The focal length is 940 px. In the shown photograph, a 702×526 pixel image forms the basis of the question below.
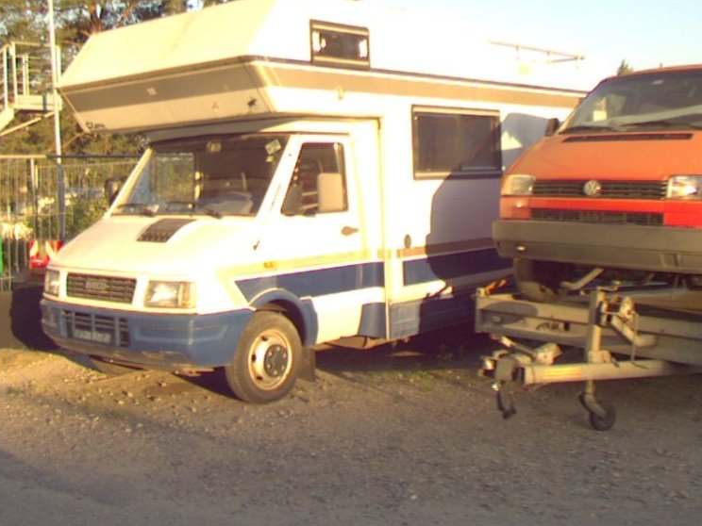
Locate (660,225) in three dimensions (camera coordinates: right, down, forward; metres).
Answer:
(1.97, -0.24, 6.34)

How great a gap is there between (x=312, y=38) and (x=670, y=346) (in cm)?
318

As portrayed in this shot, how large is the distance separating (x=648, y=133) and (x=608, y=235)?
0.81 meters

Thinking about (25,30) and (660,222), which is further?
(25,30)

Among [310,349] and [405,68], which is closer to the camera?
[310,349]

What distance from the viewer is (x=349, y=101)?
7.14m

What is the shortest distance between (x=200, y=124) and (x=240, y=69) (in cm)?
105

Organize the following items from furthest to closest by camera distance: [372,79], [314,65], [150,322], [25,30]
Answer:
[25,30]
[372,79]
[314,65]
[150,322]

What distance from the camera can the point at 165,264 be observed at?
6456mm

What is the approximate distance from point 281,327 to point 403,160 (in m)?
1.75

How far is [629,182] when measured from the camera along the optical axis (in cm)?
646

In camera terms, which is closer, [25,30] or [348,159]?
[348,159]

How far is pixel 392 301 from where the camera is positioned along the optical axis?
7712mm

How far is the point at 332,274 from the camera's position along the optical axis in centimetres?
731

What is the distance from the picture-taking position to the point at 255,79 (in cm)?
650

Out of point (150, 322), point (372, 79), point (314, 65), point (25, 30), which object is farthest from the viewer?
point (25, 30)

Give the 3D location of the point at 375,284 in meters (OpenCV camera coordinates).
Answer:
(0.18, 0.16, 7.73)

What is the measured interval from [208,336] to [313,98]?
1.84 metres

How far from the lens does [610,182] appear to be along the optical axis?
653cm

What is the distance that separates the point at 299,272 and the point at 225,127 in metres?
1.32

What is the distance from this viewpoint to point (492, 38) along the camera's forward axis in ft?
29.6

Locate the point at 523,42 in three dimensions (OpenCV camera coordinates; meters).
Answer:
(1.66, -2.10, 9.40)

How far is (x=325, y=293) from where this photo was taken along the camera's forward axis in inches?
286
